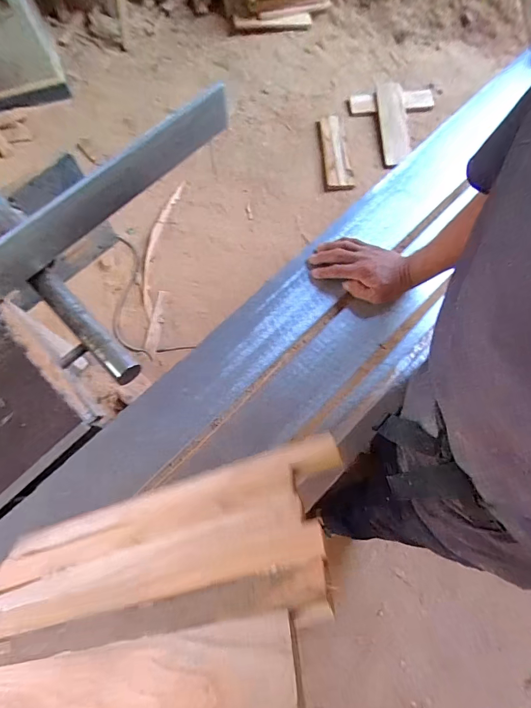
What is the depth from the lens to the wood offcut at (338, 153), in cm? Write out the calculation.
Edges: (331, 115), (340, 190)
True size parallel to the image plane ≈ 31.3 cm
Apparent size = √((340 − 331)² + (190 − 115)²) = 76 px
Focal length ≈ 390 px
Depth = focal length × true size ÷ apparent size = 390 × 31.3 ÷ 76 = 160.6 cm
